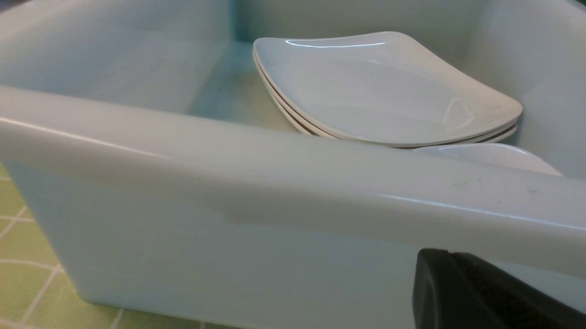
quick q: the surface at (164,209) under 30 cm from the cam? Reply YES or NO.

YES

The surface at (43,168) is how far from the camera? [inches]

5.4

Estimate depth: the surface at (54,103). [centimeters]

14.2

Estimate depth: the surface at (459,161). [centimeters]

13.7

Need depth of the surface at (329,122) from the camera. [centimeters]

39.0

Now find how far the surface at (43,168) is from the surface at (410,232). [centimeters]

12.1

